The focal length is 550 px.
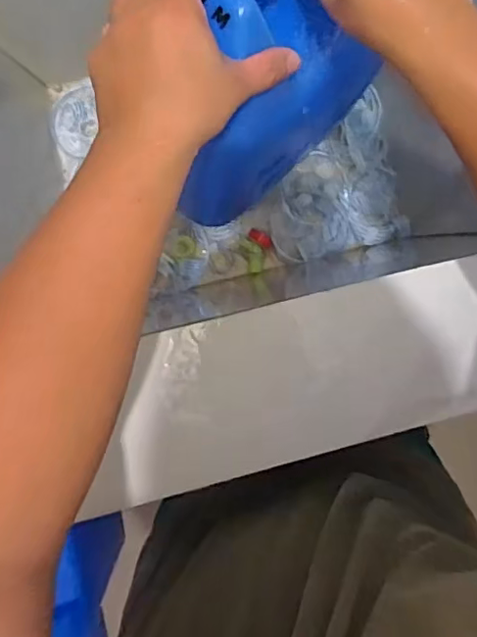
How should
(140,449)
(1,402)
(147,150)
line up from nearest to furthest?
(1,402), (147,150), (140,449)

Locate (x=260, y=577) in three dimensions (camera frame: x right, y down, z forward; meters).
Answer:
(0.018, 0.157, 0.407)

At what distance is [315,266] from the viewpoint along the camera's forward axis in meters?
0.86

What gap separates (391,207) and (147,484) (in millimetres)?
588

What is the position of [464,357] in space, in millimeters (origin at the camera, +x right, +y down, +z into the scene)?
(196, 25, 478)

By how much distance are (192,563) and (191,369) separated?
0.14 m

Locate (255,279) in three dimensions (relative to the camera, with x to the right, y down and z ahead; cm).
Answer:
(3.0, -7.4, 86.2)

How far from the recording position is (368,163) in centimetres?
85.4

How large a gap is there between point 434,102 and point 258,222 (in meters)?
0.57

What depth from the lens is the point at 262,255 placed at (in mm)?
861

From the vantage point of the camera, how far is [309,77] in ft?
1.39

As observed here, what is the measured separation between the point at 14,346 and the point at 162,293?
0.58 meters

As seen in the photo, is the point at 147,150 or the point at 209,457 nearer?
the point at 147,150

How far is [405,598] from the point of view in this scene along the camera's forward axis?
0.34m

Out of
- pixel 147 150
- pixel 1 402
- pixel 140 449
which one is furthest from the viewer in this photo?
pixel 140 449

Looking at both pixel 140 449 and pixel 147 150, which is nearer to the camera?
pixel 147 150

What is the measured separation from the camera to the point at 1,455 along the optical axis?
26.4cm

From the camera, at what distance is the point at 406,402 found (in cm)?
48.3

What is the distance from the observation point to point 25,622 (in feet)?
0.87

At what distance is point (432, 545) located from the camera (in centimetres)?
39.5

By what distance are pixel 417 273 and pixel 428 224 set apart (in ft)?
1.39

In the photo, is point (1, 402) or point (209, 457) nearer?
point (1, 402)

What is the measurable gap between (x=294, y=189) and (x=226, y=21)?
0.52 m
